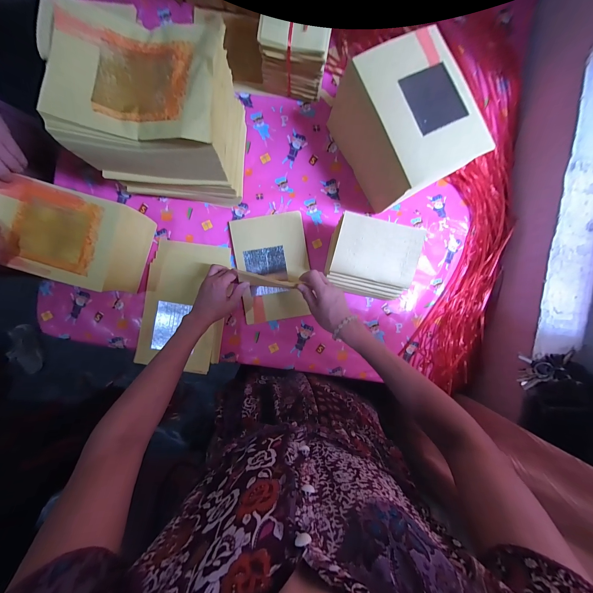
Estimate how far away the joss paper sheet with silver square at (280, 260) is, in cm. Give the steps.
Edges: (264, 215), (280, 320)
Real span ~ 23.5 cm
Apparent span = sqrt((280 - 264)**2 + (320 - 215)**2) = 106 px
Focal length ~ 260 px
Distance from the camera = focal length * real span / apparent span = 260 * 23.5 / 106 = 57.6 cm
